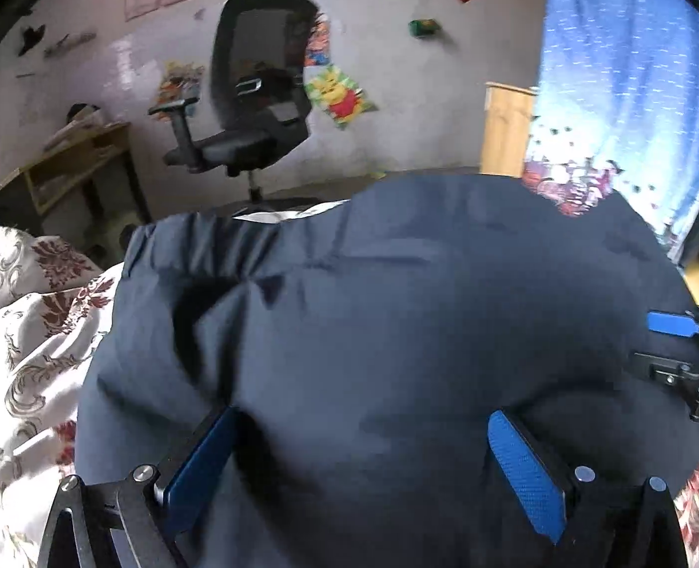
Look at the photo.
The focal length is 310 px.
Camera-to-wooden post located at (506, 125) range? (Unit: inches) Leave out the unit.
44.7
How far off is the black office chair located at (252, 101) from whoever took this picture? (Unit: inches) Leave out the unit.
31.2
Is the point at (547, 489) less than 5 in from the camera? (Y/N)
Y
Please report the distance between the lens and the point at (399, 459). (Unit: inches) Leave out the unit.
3.6
Give me the range from the camera to the point at (320, 424). (Unit: inches) Leave out the unit.
4.1
